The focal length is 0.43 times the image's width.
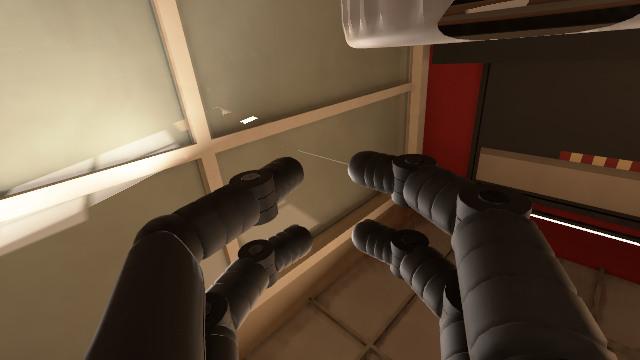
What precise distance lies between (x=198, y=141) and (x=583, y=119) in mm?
3010

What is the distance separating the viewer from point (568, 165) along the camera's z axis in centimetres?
255.1

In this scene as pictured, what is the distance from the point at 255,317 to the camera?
2.244 metres

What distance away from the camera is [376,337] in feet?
7.458

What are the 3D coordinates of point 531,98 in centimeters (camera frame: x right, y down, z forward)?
(192.6, -74.2, 257.3)

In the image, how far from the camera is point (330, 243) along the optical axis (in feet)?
7.946

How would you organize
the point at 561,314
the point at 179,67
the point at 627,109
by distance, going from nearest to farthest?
the point at 561,314
the point at 179,67
the point at 627,109

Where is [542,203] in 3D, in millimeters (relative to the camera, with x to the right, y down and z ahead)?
(2200, 232, 2794)

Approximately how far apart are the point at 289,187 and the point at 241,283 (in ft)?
0.136

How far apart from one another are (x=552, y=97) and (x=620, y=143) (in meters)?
0.608

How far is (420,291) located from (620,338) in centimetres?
325.9

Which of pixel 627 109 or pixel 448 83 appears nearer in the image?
pixel 627 109

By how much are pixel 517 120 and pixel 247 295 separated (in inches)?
129.63

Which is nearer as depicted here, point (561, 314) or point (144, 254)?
point (561, 314)

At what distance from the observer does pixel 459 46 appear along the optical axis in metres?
2.505

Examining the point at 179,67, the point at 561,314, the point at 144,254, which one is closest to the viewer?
the point at 561,314

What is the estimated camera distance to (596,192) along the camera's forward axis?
248.0cm

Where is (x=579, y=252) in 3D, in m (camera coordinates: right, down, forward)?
(2.578, 0.720, 2.807)

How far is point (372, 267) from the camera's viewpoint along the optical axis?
10.002 ft

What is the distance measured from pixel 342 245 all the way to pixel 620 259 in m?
2.551

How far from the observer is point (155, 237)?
7.2cm

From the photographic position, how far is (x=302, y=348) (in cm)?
229.5
